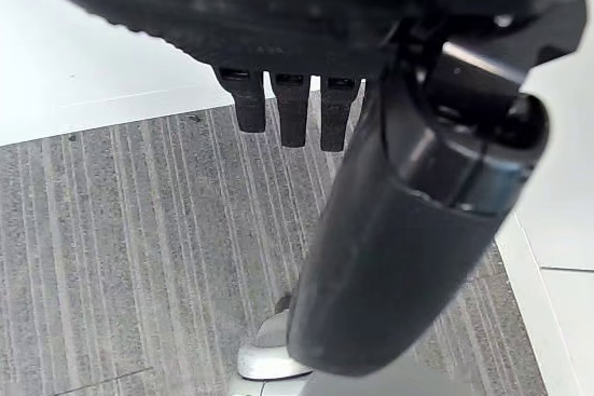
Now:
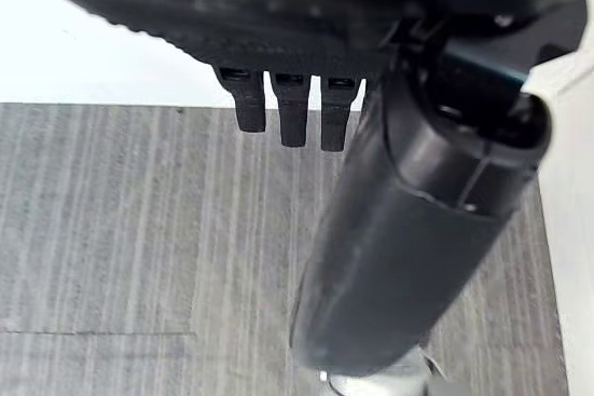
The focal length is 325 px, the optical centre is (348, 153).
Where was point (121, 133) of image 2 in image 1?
[7, 179]
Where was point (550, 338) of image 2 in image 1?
[489, 265]
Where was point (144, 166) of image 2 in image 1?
[45, 209]
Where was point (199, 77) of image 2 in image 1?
[80, 96]
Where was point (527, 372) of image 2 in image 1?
[477, 301]
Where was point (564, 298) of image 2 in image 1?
hidden
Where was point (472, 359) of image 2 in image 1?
hidden
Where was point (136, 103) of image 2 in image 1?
[17, 141]
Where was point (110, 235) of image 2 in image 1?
[26, 293]
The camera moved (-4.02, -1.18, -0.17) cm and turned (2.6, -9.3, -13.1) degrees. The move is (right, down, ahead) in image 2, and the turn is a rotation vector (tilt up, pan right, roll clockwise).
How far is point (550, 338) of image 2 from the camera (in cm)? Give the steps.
In image 1: (489, 265)
Lens distortion: small
With the camera's turn undone = (489, 265) rotated by (-2.6, 9.3, 13.1) degrees = (525, 331)
Shift in x = 525 - 550 = -25 px
Pixels from centre = 525 - 348 = 177 px
Depth = (focal length * move right - pixels from centre * move ahead) / shift = (325 * (-4.02) - 177 * (-0.17)) / (-25) = (-1306.5 - (-30.09)) / (-25) = -1276.41 / (-25) = 51.1 cm
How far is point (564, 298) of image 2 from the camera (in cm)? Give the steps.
In image 1: hidden, so can't triangulate
Depth by eye: about 55.9 cm
